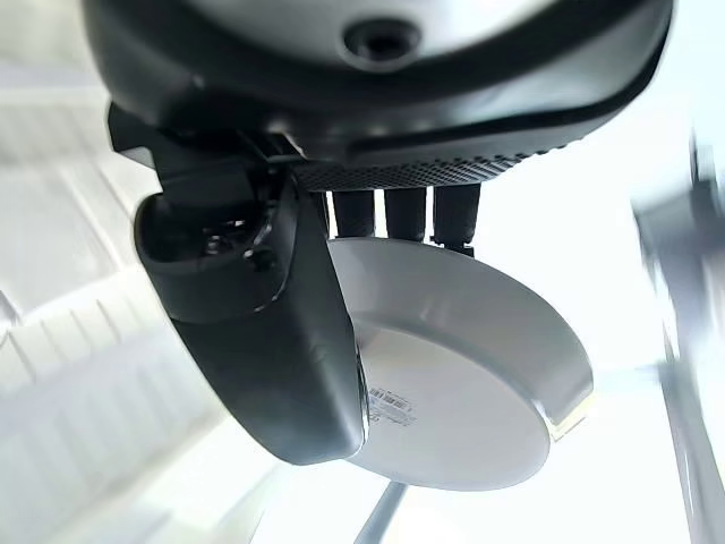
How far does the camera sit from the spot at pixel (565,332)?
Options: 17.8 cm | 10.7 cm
10.7 cm
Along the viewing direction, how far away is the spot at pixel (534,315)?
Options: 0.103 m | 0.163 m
0.103 m
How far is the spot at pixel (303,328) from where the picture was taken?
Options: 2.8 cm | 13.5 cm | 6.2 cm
6.2 cm
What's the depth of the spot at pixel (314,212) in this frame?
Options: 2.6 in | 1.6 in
2.6 in
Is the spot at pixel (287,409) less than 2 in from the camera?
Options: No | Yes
No
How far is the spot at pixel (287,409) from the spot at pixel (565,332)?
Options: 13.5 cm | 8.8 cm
8.8 cm
